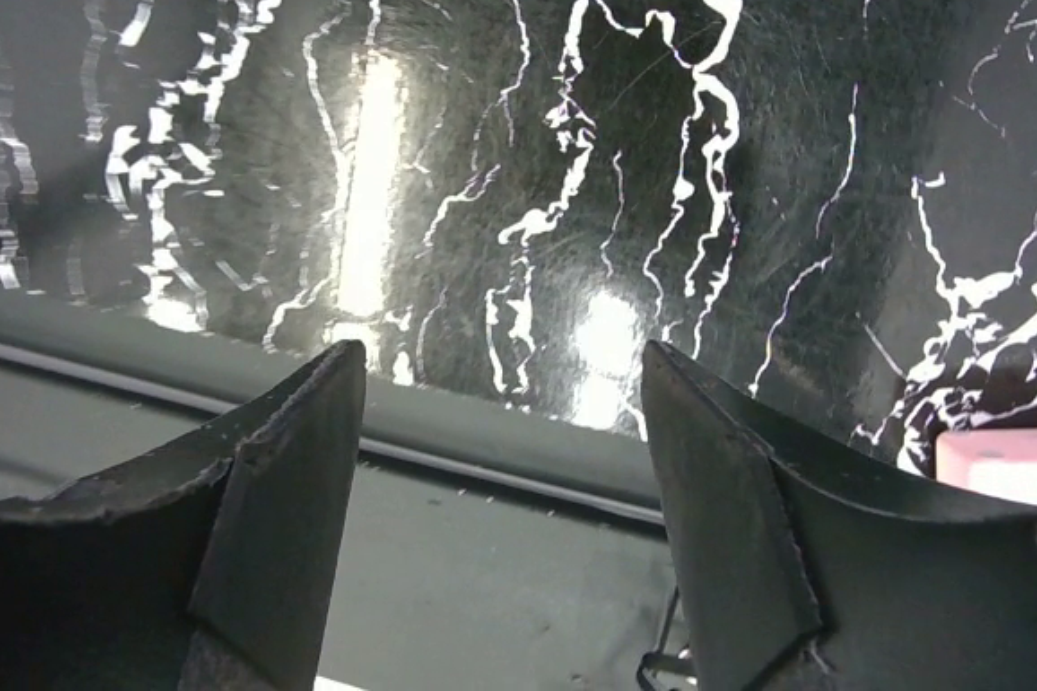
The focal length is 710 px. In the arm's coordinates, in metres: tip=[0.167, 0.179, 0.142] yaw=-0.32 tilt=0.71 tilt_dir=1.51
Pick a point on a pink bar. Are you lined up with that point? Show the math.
Pink bar: at (1023, 465)
Where the gripper would land, going straight down: (578, 256)
Gap right in the picture ≈ 0.148 m
Gap up in the picture ≈ -0.058 m
Picture right, in the arm's axes = (cos(yaw), sin(yaw)) = (cos(-0.32), sin(-0.32)) = (0.949, -0.315)
Picture up, in the arm's axes = (-sin(yaw), cos(yaw)) = (0.315, 0.949)
Move = gap right × picture right + gap up × picture up = 0.148 × (0.949, -0.315) + (-0.058) × (0.315, 0.949) = (0.122, -0.102) m
Target = tip + move = (0.167, 0.179) + (0.122, -0.102) = (0.289, 0.077) m
Distance to move = √(0.122² + (-0.102)²) = 0.159 m
Lined up (within 0.02 m)? 0.159 ≥ 0.02, so no
